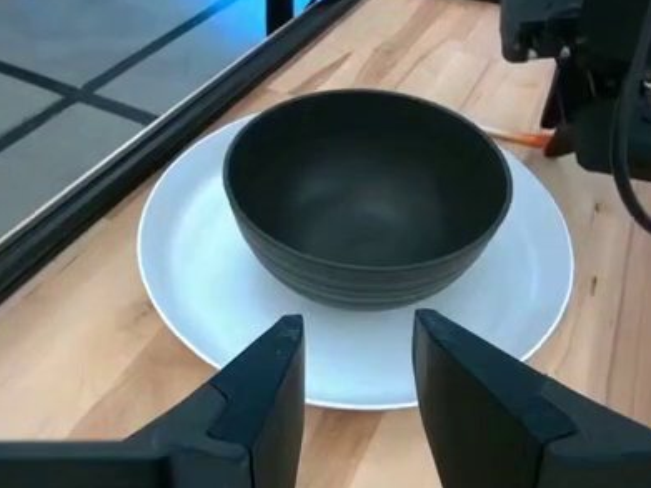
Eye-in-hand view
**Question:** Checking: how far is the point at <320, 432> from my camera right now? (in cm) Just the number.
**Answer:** 25.7

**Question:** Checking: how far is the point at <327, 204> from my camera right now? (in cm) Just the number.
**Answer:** 34.1

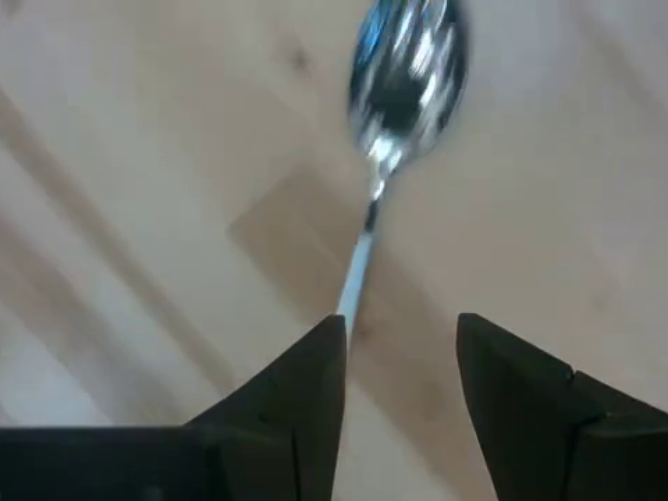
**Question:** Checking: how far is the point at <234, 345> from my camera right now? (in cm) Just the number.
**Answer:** 17.0

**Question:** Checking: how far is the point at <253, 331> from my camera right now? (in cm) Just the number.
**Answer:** 16.8

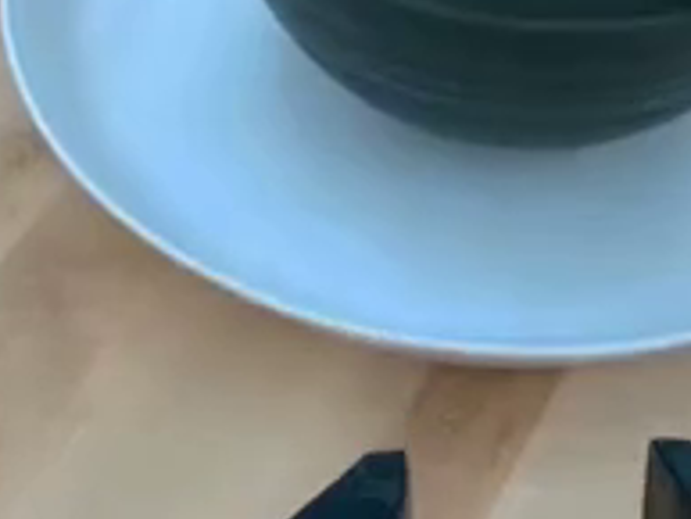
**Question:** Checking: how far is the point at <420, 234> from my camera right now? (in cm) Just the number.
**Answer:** 27.2

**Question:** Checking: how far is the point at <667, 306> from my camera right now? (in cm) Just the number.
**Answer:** 25.8

